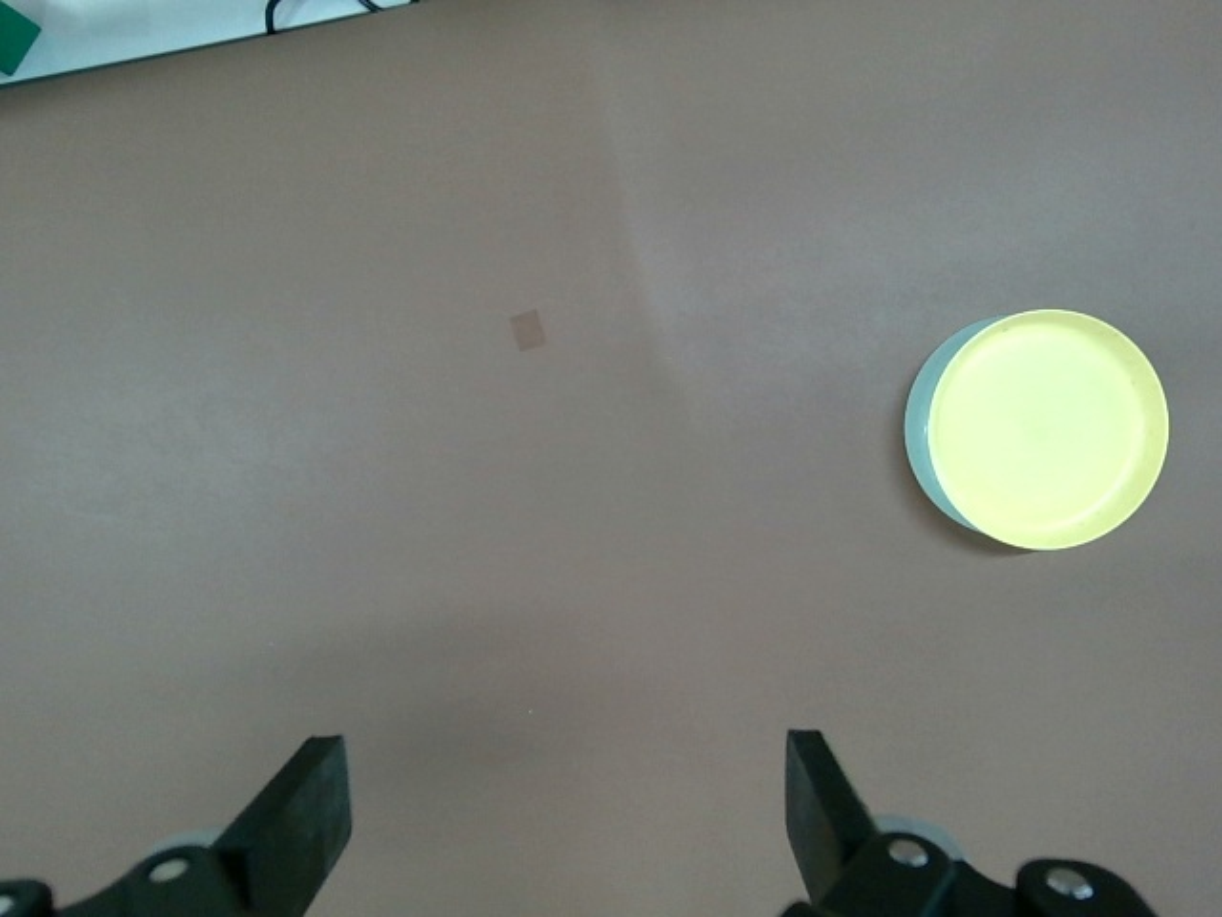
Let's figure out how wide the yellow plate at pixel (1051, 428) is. It measures about 18.1 centimetres.
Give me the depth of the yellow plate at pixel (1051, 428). Depth: 58.4 centimetres.
